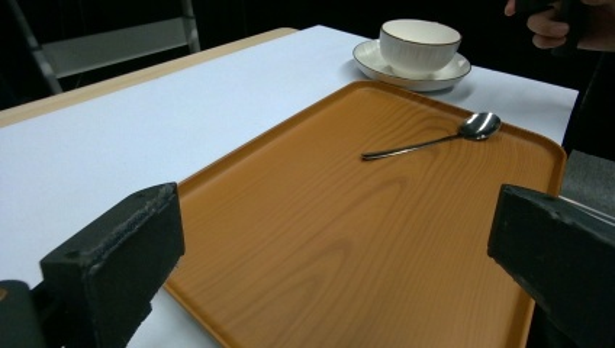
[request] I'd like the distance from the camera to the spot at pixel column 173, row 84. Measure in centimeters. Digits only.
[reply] 44.8
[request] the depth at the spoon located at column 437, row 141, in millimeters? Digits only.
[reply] 352
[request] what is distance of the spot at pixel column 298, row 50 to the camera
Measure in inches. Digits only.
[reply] 22.5
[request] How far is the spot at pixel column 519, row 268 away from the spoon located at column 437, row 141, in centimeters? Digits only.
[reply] 29.4
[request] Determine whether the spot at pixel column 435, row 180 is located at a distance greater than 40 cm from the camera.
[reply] no
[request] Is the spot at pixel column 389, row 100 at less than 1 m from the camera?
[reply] yes
